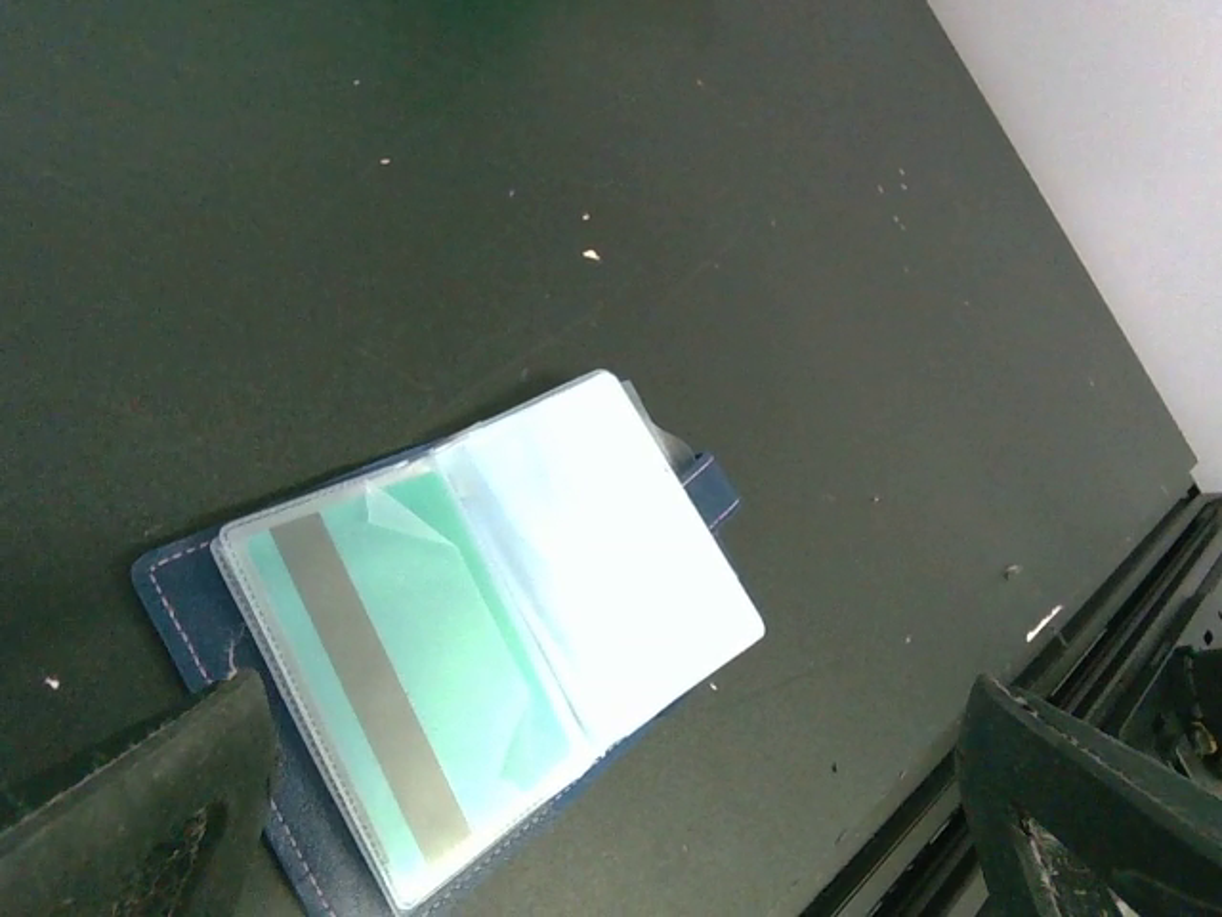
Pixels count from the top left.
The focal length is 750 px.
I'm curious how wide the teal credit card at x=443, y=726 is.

0.057 metres

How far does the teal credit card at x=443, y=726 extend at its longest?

0.092 metres

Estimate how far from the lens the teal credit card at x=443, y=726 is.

0.179 metres

